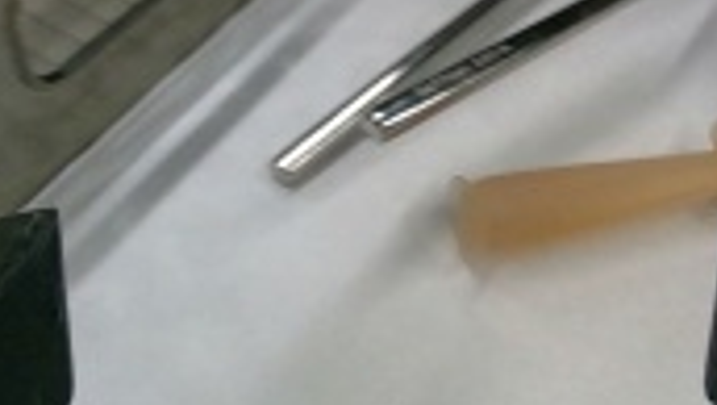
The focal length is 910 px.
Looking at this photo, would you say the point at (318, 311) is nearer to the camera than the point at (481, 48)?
Yes
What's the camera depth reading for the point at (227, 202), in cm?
22.3 cm
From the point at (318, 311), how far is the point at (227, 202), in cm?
3.7 cm
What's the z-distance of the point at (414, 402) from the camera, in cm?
19.6 cm
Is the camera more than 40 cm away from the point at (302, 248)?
No
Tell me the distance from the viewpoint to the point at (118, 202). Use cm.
22.0 cm
